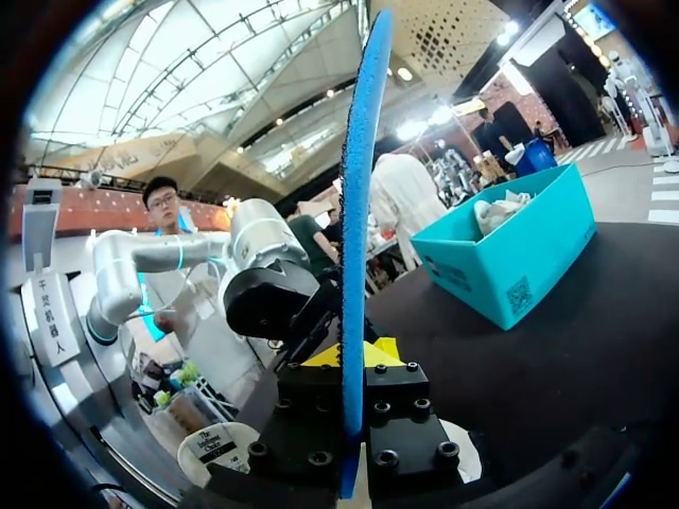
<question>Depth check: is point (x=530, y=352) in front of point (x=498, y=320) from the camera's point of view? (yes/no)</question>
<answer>yes</answer>
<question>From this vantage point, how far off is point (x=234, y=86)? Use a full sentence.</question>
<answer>Seen from the camera, point (x=234, y=86) lies at a depth of 320.2 cm.</answer>
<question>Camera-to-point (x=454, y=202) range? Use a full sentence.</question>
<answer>Looking through the camera, point (x=454, y=202) is about 437.5 cm away.</answer>
